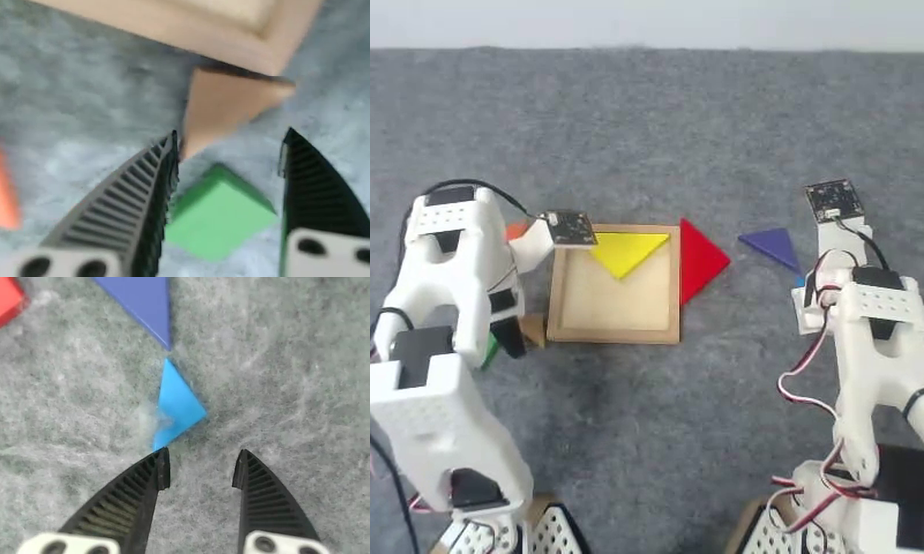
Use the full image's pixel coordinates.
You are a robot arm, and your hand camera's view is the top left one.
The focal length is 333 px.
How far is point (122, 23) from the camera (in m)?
0.100
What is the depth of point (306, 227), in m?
0.083
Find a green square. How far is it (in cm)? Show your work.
Pixel: (218, 214)
Edge pixels: (185, 249), (252, 186)
Size in the image = √((252 - 185)² + (249 - 186)²) = 92 px
Real size ≈ 3.9 cm
Distance = focal length · real size / size in the image = 333 · 3.9 / 92 = 14.1 cm
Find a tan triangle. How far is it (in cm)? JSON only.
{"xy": [228, 103], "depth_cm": 11.8}
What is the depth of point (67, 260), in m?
0.071
